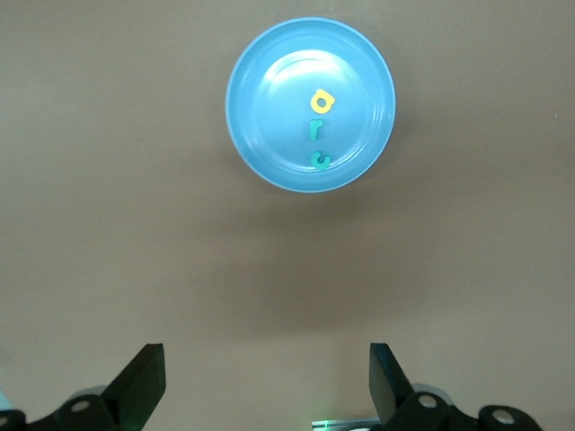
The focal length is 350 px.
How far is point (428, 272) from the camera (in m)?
0.50
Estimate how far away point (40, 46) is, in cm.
42.0
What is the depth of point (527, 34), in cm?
38.4
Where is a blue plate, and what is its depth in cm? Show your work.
Position in the image: (270, 108)
Opposite edges: (310, 18), (310, 192)
Size in pixels = 192 - 18 = 174 px
Physical size: about 19.7 cm
Distance = focal length * physical size / size in pixels = 350 * 19.7 / 174 = 39.6 cm
